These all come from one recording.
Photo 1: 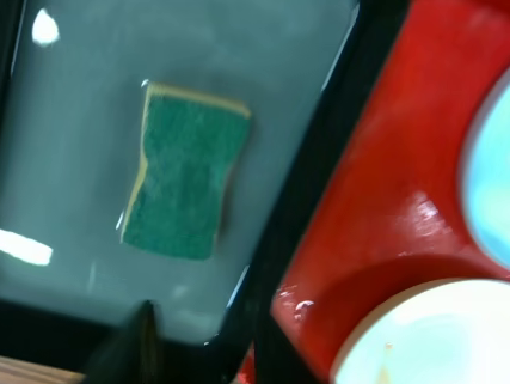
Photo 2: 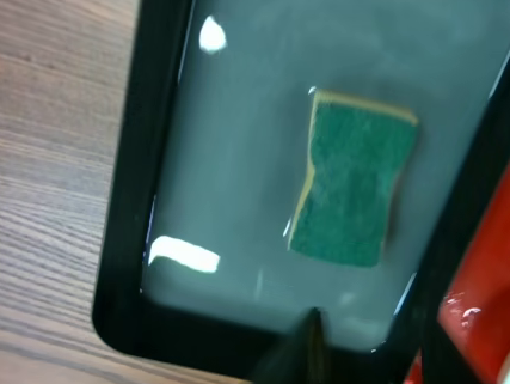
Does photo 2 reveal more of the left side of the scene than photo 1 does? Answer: yes
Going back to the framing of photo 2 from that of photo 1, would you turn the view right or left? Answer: left
